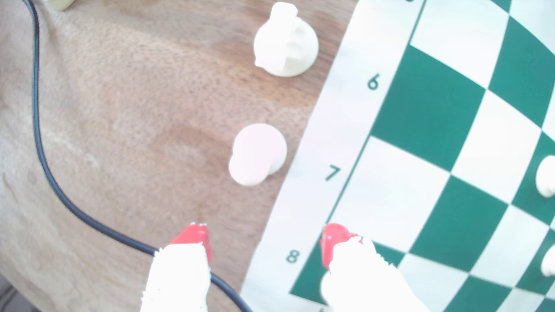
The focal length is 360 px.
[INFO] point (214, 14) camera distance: 11.6 cm
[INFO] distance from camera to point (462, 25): 11.1 cm
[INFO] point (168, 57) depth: 12.2 cm
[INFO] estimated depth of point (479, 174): 12.6 cm
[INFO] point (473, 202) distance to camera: 12.9 cm
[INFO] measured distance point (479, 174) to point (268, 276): 9.7 cm
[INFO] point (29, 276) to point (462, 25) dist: 27.7 cm
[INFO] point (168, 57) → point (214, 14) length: 2.4 cm
